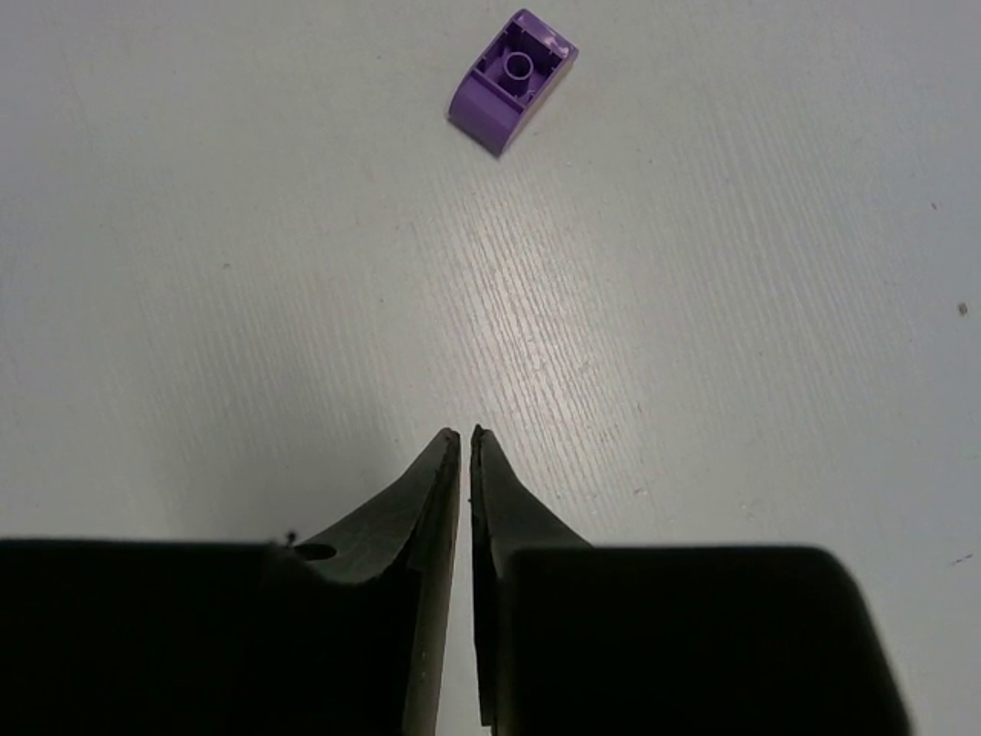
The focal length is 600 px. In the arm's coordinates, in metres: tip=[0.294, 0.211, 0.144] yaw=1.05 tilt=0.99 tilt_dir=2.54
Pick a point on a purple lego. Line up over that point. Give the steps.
Purple lego: pixel (501, 91)
Going straight down, the gripper lands at: (443, 441)
Offset right in the picture: about 0.022 m
Offset up in the picture: about 0.155 m
Picture right, in the arm's axes = (cos(yaw), sin(yaw)) = (cos(1.05), sin(1.05)) = (0.498, 0.867)
Picture up, in the arm's axes = (-sin(yaw), cos(yaw)) = (-0.867, 0.498)
Move = offset right * picture right + offset up * picture up = 0.022 * (0.498, 0.867) + 0.155 * (-0.867, 0.498) = (-0.123, 0.096) m
Goal = tip + move = (0.294, 0.211) + (-0.123, 0.096) = (0.171, 0.307) m
Distance to move = sqrt((-0.123)^2 + 0.096^2) = 0.156 m
Already lined up (within 0.02 m)? 0.156 >= 0.02, so no
